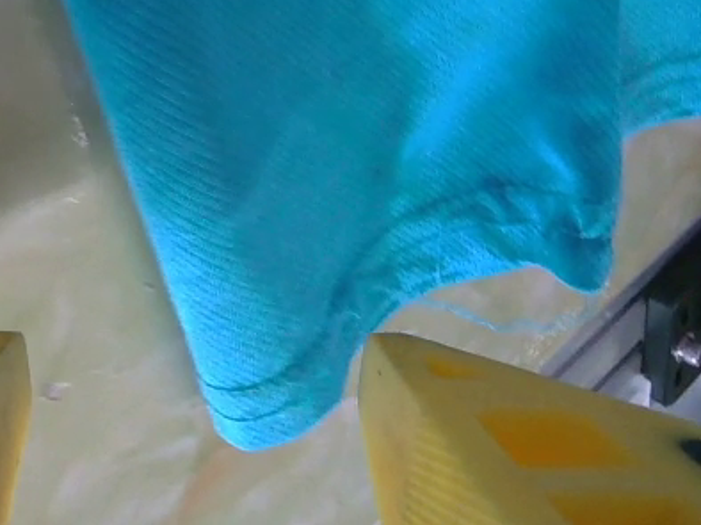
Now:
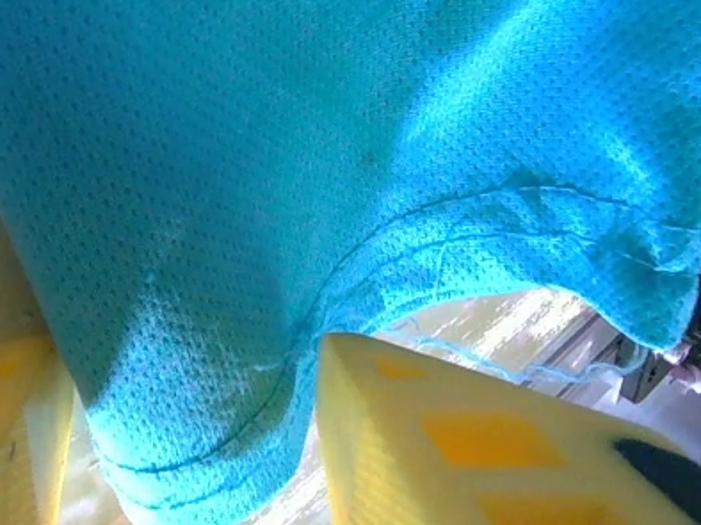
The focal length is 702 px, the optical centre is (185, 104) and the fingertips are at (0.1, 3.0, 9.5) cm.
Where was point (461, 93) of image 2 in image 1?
[439, 123]
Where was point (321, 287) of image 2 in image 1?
[349, 267]
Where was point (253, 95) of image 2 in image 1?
[293, 131]
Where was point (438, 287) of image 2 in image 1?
[441, 270]
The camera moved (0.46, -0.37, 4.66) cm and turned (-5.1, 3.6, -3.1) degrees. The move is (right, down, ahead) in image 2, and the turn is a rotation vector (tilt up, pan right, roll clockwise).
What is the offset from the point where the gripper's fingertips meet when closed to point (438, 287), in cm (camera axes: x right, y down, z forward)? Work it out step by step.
Same point in image 1: (441, 270)
Lens distortion: small
With the camera's turn undone = (441, 270) rotated by (5.1, -3.6, 3.1) degrees = (381, 214)
Disparity in y = 214 − 287 = -73 px
Pixels from centre = 214 − 104 = 110 px
Depth = (focal length × move down − pixels from centre × move ahead) ÷ disparity = (702 × (-0.37) − 110 × 4.66) ÷ (-73) = (-259.74 − 512.6) ÷ (-73) = -772.34 ÷ (-73) = 10.6 cm
Right of the camera = (x − centre x) × depth ÷ focal length = (438 − 185) × 10.6 ÷ 702 = 3.8 cm
Down from the camera = (y − centre y) × depth ÷ focal length = (287 − 104) × 10.6 ÷ 702 = 2.8 cm
Offset = (right, down, depth) − fingertips = (3.8, 2.8, 10.6) − (0.1, 3.0, 9.5) = (3.7, -0.2, 1.1) cm
Between the fingers? maybe
